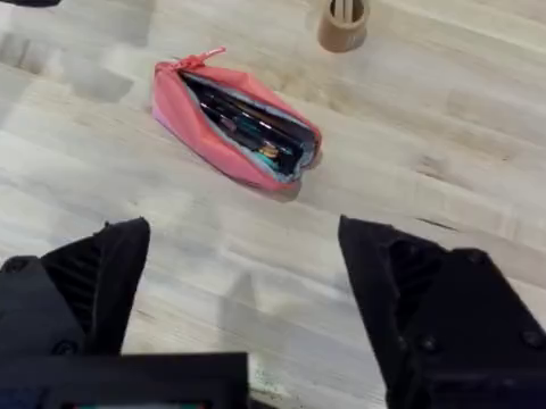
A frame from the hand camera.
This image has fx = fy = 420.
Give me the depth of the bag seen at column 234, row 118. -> ~51.4 centimeters
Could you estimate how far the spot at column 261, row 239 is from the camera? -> ~53.0 centimeters
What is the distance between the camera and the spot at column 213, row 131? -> ~47.8 centimeters
